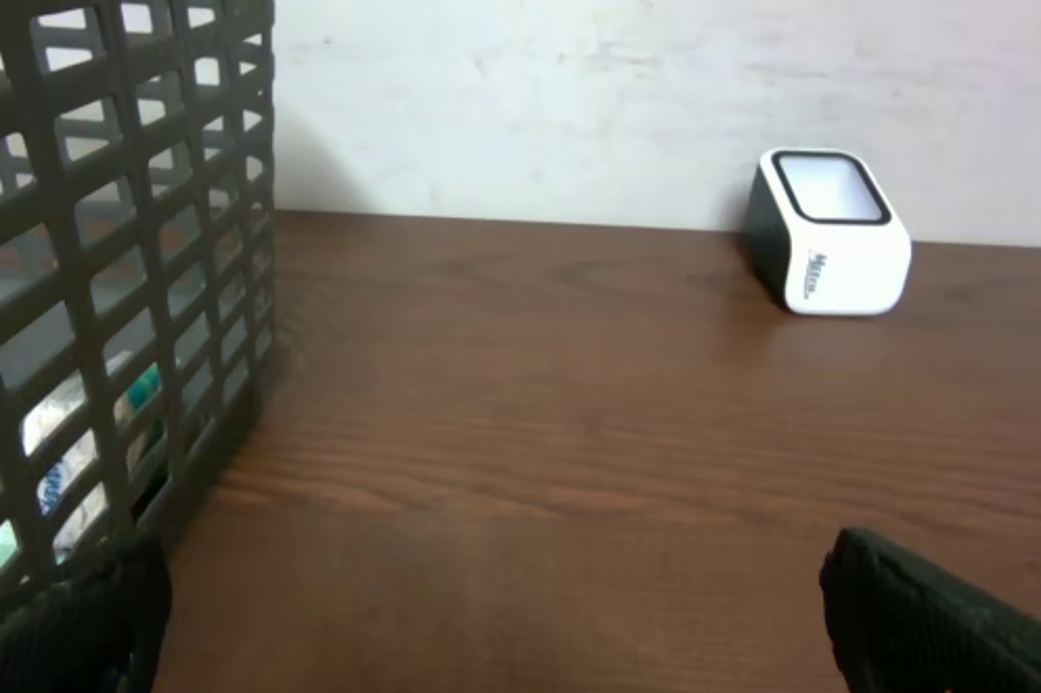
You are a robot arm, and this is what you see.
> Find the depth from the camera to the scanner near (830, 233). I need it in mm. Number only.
465
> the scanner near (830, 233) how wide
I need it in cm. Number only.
12.6
